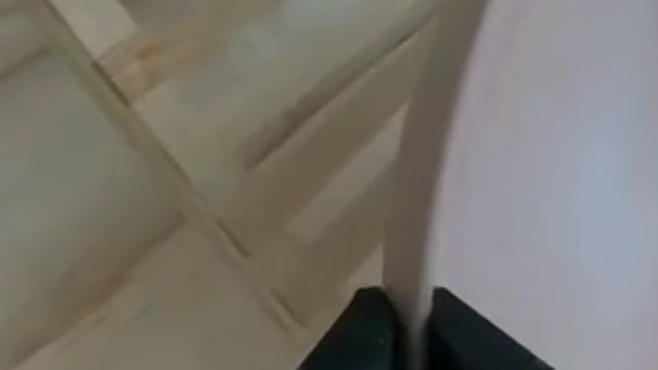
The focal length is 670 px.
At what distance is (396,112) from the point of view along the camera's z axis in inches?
9.23

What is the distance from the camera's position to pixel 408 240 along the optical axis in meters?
0.100

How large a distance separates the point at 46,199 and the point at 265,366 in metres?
0.146

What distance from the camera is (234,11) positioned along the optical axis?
20.8cm

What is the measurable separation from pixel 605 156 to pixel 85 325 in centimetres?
25.1

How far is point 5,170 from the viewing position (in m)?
0.314

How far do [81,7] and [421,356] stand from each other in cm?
13.6

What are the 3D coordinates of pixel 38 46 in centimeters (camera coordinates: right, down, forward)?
(-14.2, -6.8, 33.3)

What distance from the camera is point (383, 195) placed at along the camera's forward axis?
0.736 ft

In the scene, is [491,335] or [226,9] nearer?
[491,335]

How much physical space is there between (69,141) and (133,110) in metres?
0.168

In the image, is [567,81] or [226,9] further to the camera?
[226,9]

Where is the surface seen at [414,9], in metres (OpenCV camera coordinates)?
(0.032, -0.065, 0.249)

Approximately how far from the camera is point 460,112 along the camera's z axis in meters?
0.100

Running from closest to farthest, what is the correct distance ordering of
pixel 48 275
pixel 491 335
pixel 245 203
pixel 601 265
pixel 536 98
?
1. pixel 491 335
2. pixel 536 98
3. pixel 601 265
4. pixel 245 203
5. pixel 48 275

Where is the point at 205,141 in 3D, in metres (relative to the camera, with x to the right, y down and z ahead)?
(-0.035, -0.012, 0.193)

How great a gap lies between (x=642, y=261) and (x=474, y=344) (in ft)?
0.405

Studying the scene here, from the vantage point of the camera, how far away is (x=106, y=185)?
0.341 metres

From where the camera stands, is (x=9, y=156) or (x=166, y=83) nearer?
(x=166, y=83)

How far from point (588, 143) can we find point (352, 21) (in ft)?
0.327

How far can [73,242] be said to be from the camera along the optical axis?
0.326 metres

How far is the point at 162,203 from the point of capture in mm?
356

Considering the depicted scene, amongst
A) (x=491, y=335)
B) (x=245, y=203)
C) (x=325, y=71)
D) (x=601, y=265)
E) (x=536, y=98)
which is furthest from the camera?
(x=325, y=71)
